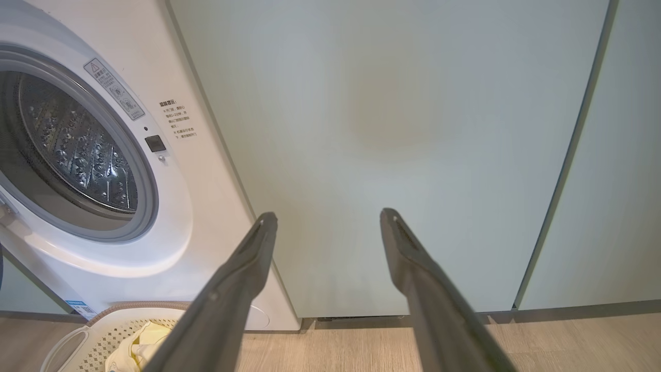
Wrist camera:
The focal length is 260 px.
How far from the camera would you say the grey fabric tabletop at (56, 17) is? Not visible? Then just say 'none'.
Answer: none
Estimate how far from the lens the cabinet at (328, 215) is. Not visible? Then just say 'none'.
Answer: 36.6 cm
